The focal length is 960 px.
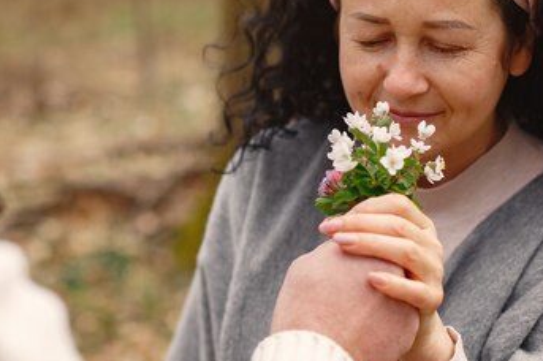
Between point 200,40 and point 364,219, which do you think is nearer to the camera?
point 364,219

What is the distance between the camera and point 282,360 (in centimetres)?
131

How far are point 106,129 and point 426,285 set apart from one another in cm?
1093

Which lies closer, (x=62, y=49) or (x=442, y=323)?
(x=442, y=323)

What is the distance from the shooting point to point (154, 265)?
20.4ft

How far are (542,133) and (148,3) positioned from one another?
1220 cm

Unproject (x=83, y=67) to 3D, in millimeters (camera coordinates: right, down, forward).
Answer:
(-3584, -2153, 18107)

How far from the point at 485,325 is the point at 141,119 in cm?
1089

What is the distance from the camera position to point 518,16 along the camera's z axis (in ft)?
6.75

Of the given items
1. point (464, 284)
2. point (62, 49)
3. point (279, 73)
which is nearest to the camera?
point (464, 284)

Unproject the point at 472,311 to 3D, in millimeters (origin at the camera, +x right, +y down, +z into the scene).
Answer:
(410, 266, 1978)

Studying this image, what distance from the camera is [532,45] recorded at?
2129 millimetres

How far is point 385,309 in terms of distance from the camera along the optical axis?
1494 millimetres

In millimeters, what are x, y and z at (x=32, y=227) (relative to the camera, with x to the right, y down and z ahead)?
(-1733, 339, 6901)

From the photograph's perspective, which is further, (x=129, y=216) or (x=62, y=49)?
(x=62, y=49)

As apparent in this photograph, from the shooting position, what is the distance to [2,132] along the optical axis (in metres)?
12.5

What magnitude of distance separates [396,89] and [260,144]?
1.80ft

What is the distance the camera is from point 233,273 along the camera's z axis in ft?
7.70

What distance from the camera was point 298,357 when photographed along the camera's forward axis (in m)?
1.33

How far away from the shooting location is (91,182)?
23.9ft

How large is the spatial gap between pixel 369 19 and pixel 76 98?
12.9 m

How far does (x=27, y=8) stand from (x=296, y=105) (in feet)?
81.3

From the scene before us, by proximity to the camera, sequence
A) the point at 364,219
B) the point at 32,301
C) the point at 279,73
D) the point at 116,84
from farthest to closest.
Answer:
the point at 116,84 > the point at 279,73 > the point at 364,219 > the point at 32,301
